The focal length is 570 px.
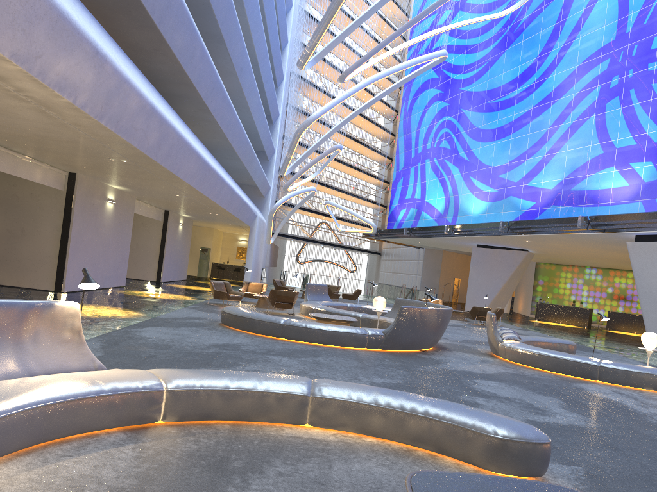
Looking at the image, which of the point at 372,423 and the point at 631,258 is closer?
the point at 372,423

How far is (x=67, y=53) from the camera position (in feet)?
23.7

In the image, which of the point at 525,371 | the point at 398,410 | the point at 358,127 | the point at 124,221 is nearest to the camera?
the point at 398,410

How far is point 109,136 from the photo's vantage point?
1020 centimetres

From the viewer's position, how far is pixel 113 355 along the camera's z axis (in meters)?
7.94

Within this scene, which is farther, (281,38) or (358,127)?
(358,127)

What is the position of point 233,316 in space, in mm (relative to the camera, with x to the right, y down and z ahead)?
(-2049, 1101, 12313)

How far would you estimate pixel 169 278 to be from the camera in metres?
28.4

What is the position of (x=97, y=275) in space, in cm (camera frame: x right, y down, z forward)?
(-755, 32, 1862)

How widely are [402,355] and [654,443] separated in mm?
5364

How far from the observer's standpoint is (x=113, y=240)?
19681mm

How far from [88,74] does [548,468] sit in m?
7.55

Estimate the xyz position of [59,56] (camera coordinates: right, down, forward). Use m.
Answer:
(-3.37, -2.62, 7.13)

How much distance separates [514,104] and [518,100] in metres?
0.36

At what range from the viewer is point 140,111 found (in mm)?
10253

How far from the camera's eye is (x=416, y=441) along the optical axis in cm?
513

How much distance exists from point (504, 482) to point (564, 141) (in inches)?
986

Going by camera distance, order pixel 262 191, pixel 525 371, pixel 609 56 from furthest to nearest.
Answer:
1. pixel 262 191
2. pixel 609 56
3. pixel 525 371

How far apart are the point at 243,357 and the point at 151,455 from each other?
471 centimetres

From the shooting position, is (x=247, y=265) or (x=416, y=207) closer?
(x=247, y=265)

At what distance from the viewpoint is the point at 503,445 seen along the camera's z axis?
465cm

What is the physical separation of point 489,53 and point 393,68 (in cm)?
935

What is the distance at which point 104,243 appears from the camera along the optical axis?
1885 centimetres
